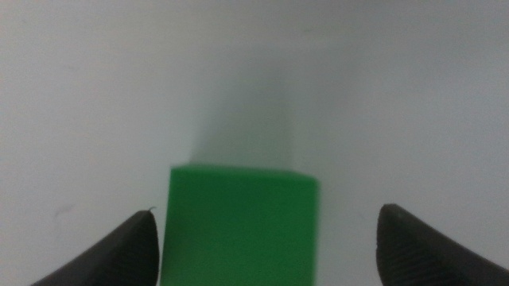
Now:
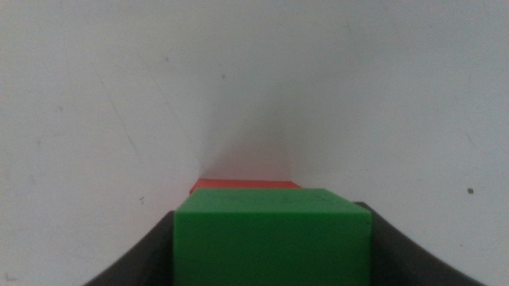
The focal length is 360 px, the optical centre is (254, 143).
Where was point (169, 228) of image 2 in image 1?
on the gripper
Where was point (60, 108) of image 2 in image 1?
out of view
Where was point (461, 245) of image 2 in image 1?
out of view
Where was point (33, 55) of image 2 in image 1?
out of view
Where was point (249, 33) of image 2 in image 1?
out of view
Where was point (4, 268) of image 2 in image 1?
out of view
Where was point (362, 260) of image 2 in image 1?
on the gripper
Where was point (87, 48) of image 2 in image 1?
out of view
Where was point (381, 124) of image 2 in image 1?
out of view
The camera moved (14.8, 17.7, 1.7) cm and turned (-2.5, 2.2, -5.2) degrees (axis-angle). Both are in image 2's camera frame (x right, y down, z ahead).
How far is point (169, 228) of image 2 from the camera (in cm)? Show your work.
Same point in image 1: it moves with the camera, so can't triangulate
Estimated depth ≈ 10.0 cm
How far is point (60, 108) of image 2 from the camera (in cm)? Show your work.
Same point in image 1: out of view, so can't triangulate
Estimated depth ≈ 17.5 cm
